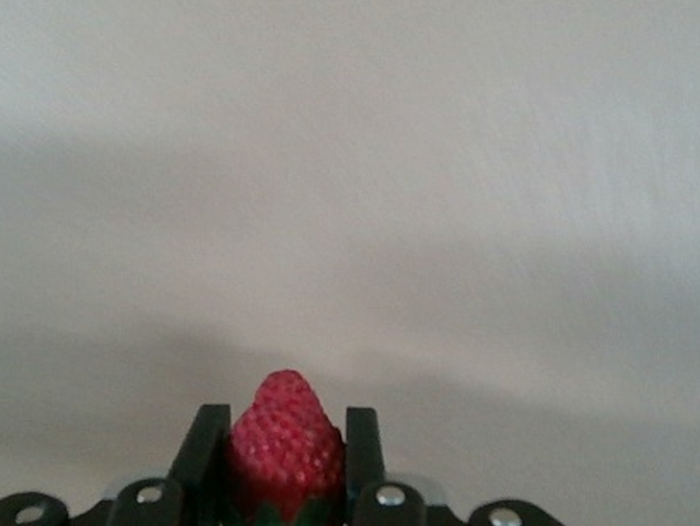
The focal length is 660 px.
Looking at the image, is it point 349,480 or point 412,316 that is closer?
point 349,480

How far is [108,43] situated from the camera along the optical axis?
7.71 inches

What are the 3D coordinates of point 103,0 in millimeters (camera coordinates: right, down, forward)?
(-75, -80, 194)

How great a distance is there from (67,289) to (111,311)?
0.051ft

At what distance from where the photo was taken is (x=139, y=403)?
213mm

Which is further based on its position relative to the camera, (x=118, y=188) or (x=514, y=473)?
(x=514, y=473)

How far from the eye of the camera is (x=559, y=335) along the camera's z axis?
21.6cm

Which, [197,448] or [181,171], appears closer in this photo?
[197,448]

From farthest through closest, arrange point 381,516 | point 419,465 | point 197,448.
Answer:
point 419,465, point 197,448, point 381,516

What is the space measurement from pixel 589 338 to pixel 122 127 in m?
0.163

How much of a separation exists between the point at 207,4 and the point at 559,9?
0.108m

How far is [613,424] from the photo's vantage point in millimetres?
222

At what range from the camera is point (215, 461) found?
141mm

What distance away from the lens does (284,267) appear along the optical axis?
0.684ft

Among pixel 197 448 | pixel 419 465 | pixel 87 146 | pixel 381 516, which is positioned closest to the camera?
pixel 381 516

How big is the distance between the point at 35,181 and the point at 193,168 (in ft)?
0.163

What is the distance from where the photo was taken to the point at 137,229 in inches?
8.05

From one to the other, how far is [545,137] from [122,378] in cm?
15.4

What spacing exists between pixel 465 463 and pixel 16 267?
15.7 cm

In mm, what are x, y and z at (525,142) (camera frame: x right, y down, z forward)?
(55, -38, 207)

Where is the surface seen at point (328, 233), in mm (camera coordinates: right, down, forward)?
(-7, -10, 208)

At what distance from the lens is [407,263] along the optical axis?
210 mm

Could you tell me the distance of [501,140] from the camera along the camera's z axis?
0.206 meters
